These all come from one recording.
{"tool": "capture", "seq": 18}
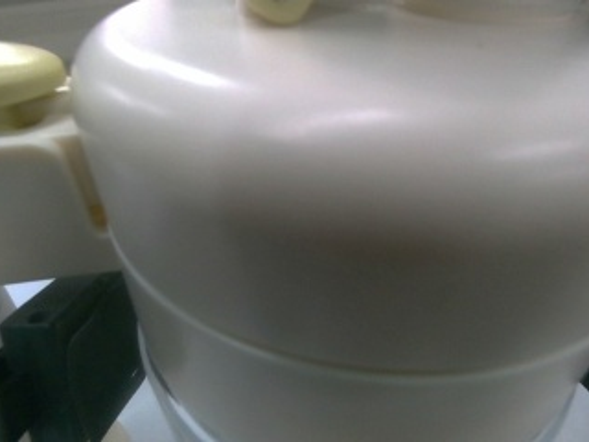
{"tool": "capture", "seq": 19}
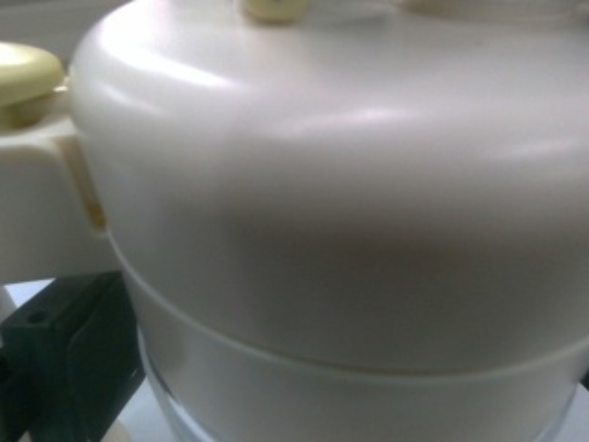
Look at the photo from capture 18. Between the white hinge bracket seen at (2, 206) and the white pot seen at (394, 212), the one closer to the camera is the white pot.
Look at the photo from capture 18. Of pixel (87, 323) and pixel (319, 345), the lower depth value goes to pixel (319, 345).
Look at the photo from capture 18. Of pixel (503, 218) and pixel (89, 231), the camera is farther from pixel (89, 231).
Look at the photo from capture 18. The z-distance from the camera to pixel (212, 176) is 26 mm.
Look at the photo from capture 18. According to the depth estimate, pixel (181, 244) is 29 mm from the camera.
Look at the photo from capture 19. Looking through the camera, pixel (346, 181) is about 24 mm away.
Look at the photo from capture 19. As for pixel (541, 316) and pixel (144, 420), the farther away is pixel (144, 420).
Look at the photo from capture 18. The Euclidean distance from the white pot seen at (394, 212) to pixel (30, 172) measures 41 mm.
